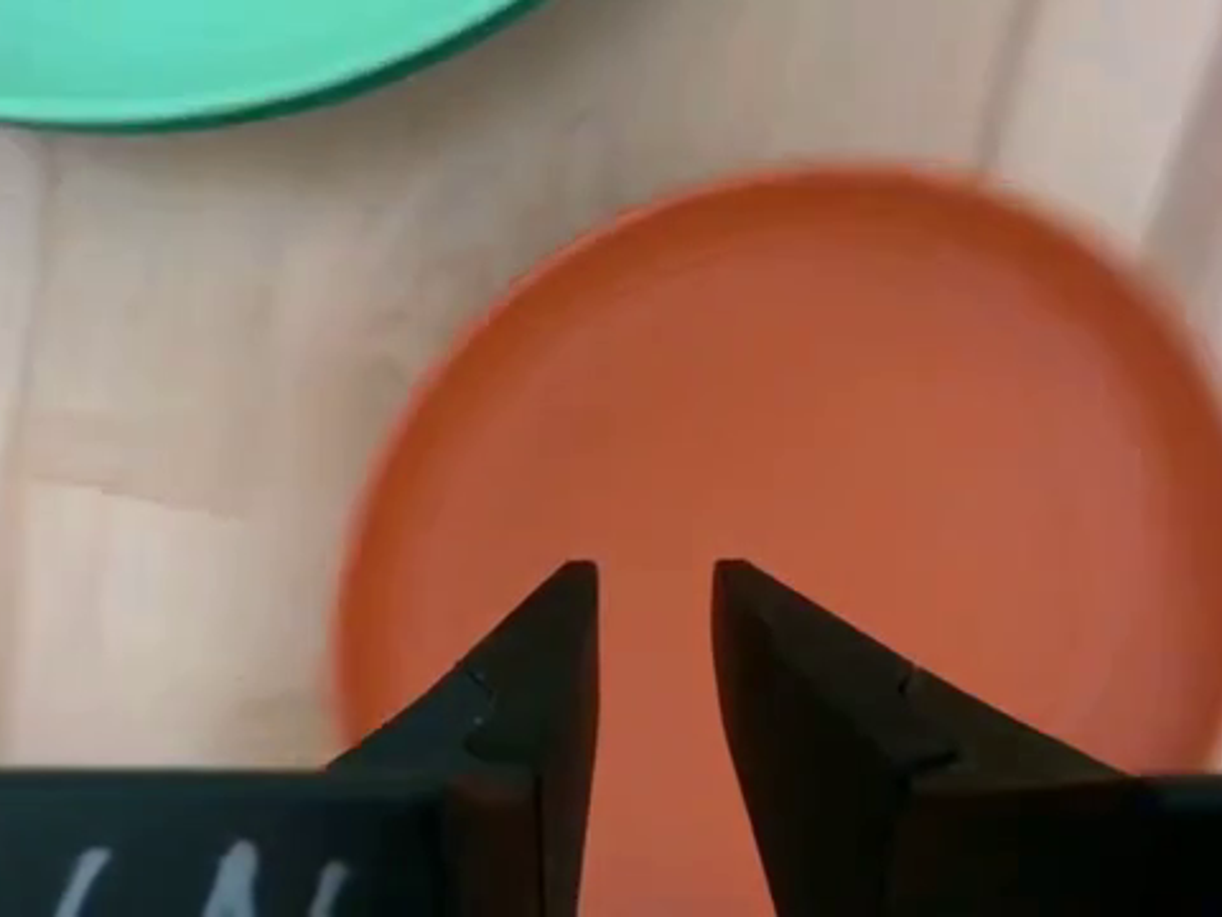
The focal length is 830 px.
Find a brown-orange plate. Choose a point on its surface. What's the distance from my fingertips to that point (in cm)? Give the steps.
Where the fingertips would meet: pixel (653, 611), depth ≈ 11.0 cm
Brown-orange plate: pixel (826, 459), depth ≈ 19.3 cm
Ahead = object depth - fingertip depth = 19.3 - 11.0 = 8.3 cm
Right of the fingertips ≈ 4.8 cm
Down from the fingertips ≈ -2.1 cm
Distance = √(ahead² + right² + down²) = √(8.3² + 4.8² + (-2.1)²) = 9.8 cm
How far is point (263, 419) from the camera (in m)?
0.182
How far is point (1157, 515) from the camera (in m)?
0.186
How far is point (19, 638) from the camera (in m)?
0.186
